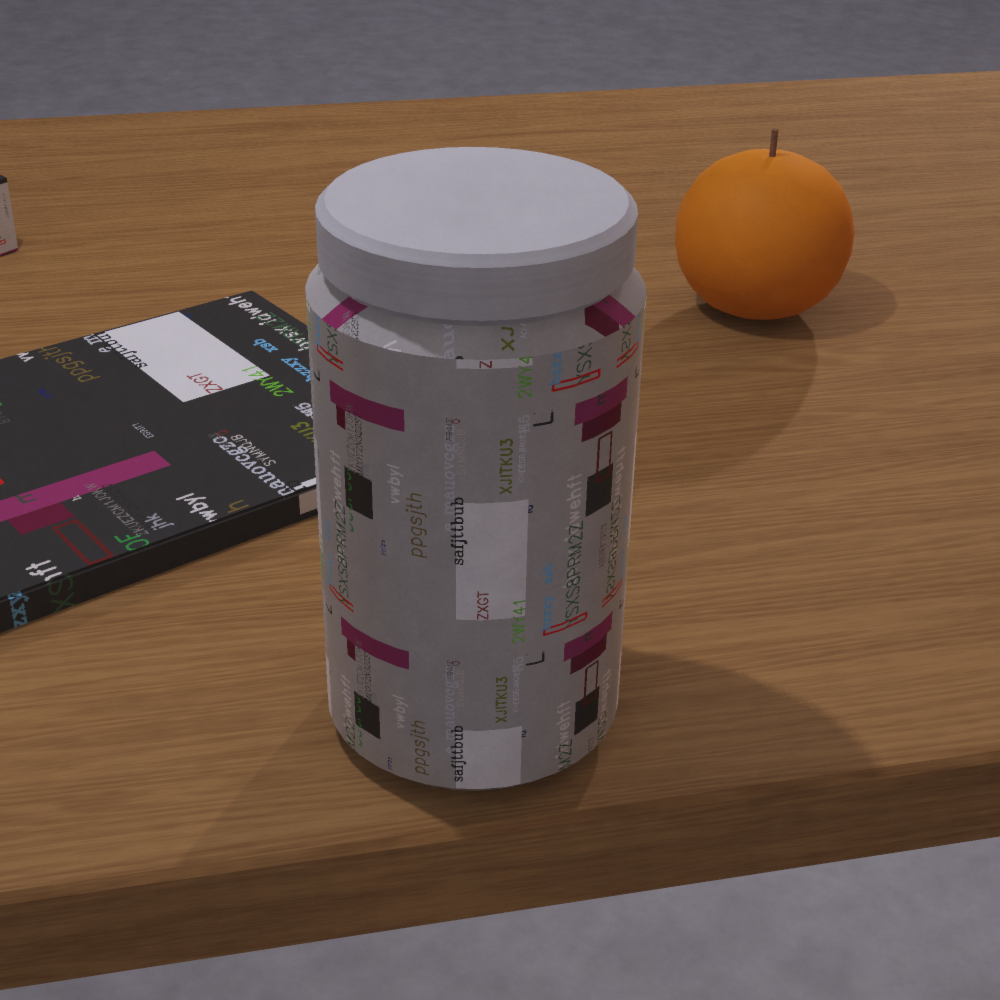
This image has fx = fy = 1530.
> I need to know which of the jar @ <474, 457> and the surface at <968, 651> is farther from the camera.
Looks like the surface at <968, 651>.
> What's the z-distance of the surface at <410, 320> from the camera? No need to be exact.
About 303 mm.
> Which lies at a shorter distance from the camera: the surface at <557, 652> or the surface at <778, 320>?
The closer one is the surface at <557, 652>.
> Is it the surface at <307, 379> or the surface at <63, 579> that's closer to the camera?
the surface at <63, 579>
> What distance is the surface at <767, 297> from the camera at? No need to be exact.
Close to 568 mm.
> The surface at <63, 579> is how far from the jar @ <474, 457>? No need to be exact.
approx 163 mm
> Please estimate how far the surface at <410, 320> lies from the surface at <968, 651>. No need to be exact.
About 199 mm apart.
